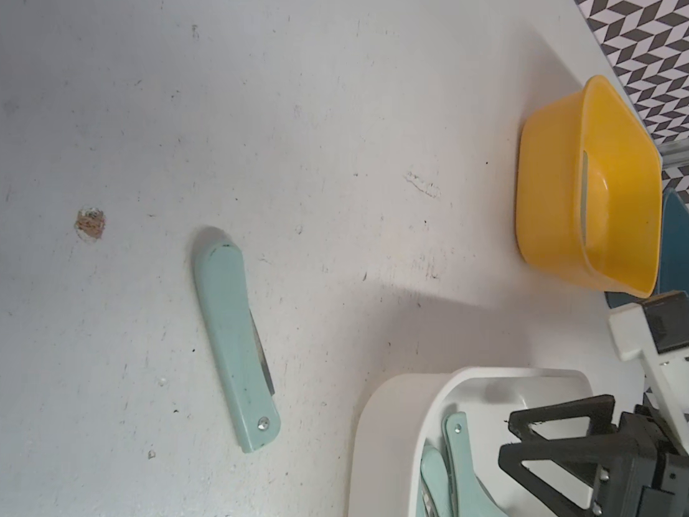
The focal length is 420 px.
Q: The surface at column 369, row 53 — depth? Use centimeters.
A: Roughly 30.0 cm
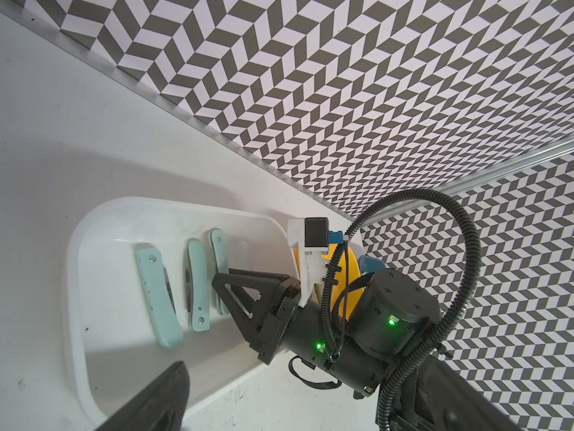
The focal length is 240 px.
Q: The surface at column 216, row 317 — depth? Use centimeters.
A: Roughly 30.4 cm
